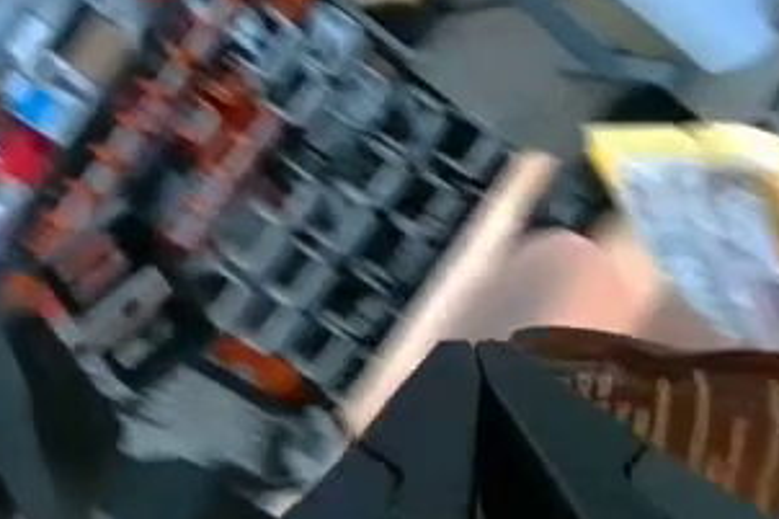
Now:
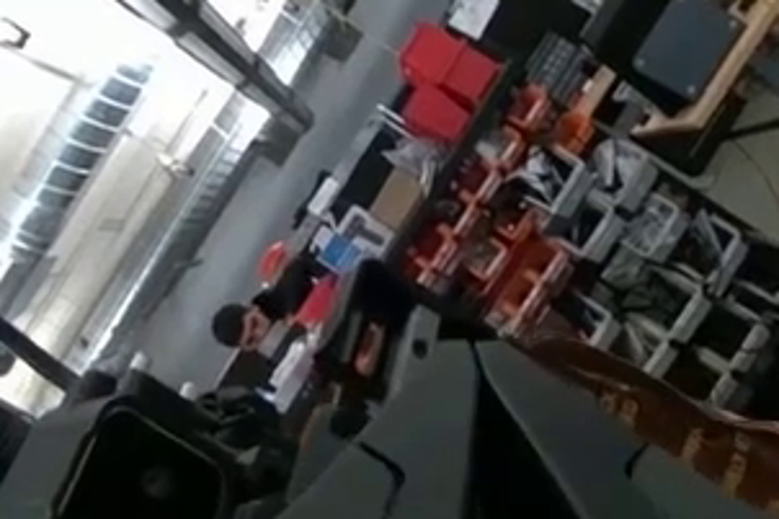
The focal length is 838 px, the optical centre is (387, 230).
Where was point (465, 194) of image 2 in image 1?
[171, 49]
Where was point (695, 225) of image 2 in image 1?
[397, 97]
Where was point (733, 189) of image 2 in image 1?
[439, 65]
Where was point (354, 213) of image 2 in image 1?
[49, 60]
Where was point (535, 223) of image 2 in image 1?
[245, 85]
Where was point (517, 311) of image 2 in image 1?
[219, 170]
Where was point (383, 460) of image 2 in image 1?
on the gripper
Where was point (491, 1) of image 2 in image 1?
out of view
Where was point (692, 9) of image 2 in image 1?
out of view
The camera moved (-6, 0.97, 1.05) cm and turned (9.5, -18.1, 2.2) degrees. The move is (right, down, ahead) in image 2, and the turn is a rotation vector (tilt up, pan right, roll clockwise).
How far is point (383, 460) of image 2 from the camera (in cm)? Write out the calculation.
Match in image 1: it moves with the camera, so can't triangulate
Estimated depth ≈ 7.1 cm
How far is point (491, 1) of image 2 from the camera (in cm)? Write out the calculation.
Match in image 1: out of view, so can't triangulate
Estimated depth ≈ 466.7 cm
